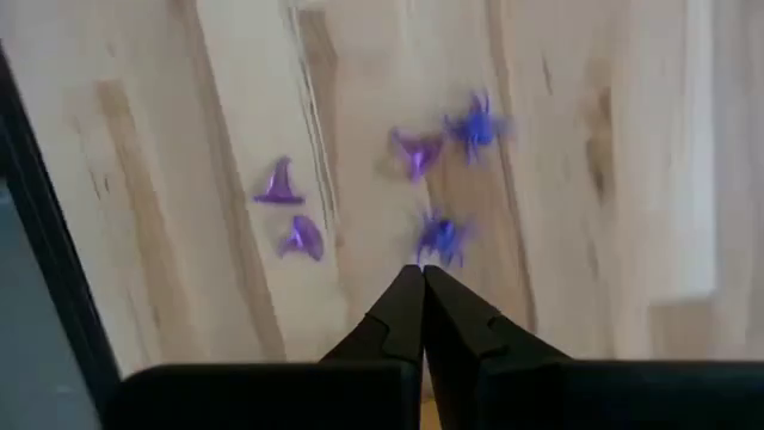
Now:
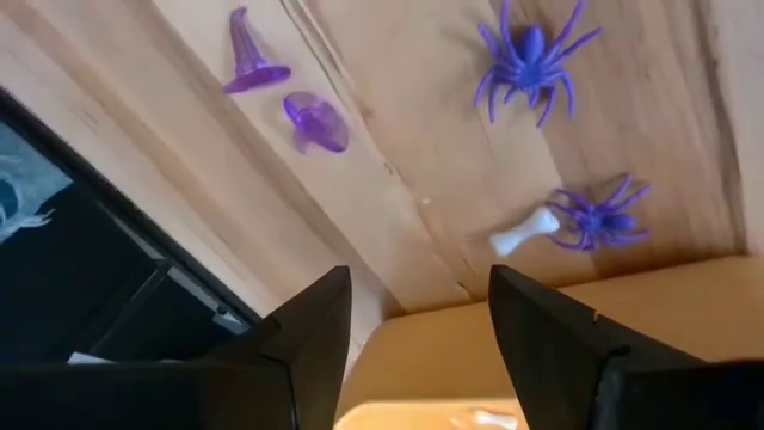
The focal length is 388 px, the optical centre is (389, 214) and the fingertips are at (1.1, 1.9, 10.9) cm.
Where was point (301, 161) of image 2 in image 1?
[276, 263]
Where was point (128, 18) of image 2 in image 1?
[202, 136]
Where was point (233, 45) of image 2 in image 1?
[273, 179]
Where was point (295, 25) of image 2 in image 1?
[319, 180]
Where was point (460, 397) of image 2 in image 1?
out of view
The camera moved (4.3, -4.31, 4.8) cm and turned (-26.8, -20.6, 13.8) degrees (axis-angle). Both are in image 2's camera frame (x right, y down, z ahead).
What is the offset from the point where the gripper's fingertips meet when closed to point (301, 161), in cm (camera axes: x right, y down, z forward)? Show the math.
Same point in image 1: (276, 263)
Lens distortion: small
Without the rotation = (276, 263) rotated by (26.8, 20.6, -13.8) degrees = (410, 86)
Disparity in x = 410 - 301 = 109 px
Pixels from centre = 410 - 389 = 21 px
Depth = (focal length × move right - pixels from centre × move ahead) / disparity = (388 × 4.3 - 21 × 4.8) / 109 = (1668.4 - 100.8) / 109 = 1567.6 / 109 = 14.4 cm
Right of the camera = (x - centre x) × depth / focal length = (301 - 389) × 14.4 / 388 = -3.3 cm
Down from the camera = (y - centre y) × depth / focal length = (161 - 214) × 14.4 / 388 = -2.0 cm
From the fingertips = (right, down, depth) - fingertips = (-3.3, -2.0, 14.4) - (1.1, 1.9, 10.9) = (-4.4, -3.9, 3.5) cm
Is that point where the fingertips would close? no
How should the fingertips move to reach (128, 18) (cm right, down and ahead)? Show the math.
Same point in image 1: (202, 136)
Lens distortion: small
Without the rotation = (202, 136) rotated by (26.8, 20.6, -13.8) degrees = (299, -27)
Disparity in x = 299 - 128 = 171 px
Pixels from centre = 299 - 389 = -90 px
Depth = (focal length × move right - pixels from centre × move ahead) / disparity = (388 × 4.3 - (-90) × 4.8) / 171 = (1668.4 - (-432)) / 171 = 2100.4 / 171 = 12.3 cm
Right of the camera ≈ -8.4 cm
Down from the camera ≈ -6.3 cm
From the fingertips = (right, down, depth) - fingertips = (-8.4, -6.3, 12.3) - (1.1, 1.9, 10.9) = (-9.5, -8.2, 1.4) cm
Is that point where the fingertips would close? no
